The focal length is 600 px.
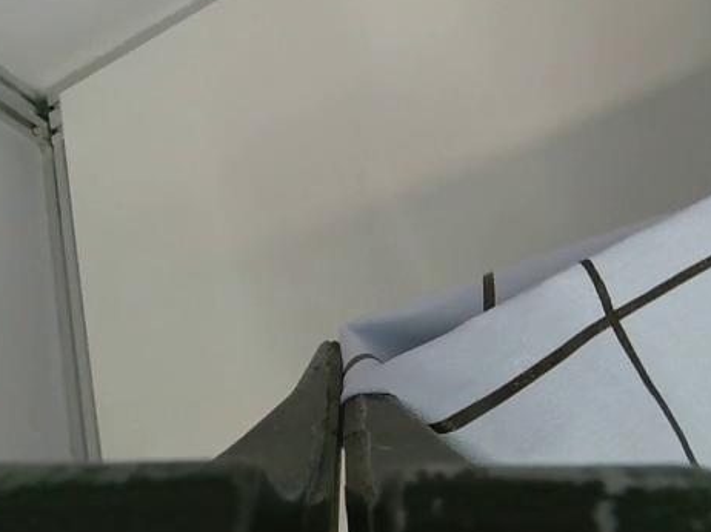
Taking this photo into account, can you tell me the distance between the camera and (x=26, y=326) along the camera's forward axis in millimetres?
484

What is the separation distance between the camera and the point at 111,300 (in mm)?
448

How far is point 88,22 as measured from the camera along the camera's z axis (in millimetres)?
532

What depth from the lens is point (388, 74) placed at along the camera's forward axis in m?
0.428

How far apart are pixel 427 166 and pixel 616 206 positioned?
0.118 m

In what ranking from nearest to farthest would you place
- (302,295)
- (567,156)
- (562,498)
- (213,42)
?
(562,498)
(567,156)
(302,295)
(213,42)

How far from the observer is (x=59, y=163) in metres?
0.550

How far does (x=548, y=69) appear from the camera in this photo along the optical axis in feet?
1.260

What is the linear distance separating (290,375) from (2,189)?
33.5 centimetres

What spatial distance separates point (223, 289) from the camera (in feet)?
1.363

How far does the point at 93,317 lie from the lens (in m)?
0.450

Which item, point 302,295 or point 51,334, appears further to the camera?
point 51,334

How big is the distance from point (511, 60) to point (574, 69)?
1.62 inches

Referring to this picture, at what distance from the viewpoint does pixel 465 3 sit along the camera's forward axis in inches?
16.74

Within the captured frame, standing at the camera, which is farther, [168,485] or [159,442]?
[159,442]

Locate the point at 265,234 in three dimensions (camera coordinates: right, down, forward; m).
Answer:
(-0.063, -0.022, 0.419)

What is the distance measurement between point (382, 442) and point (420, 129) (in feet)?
1.114

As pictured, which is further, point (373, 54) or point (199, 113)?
point (199, 113)

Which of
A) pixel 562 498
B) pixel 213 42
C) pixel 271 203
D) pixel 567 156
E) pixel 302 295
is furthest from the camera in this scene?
pixel 213 42

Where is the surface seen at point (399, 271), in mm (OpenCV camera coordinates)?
(27, 4, 373)

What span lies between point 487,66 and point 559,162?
0.288 feet

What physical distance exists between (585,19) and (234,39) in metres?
0.271

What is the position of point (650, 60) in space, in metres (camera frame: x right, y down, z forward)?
(0.177, -0.123, 0.362)
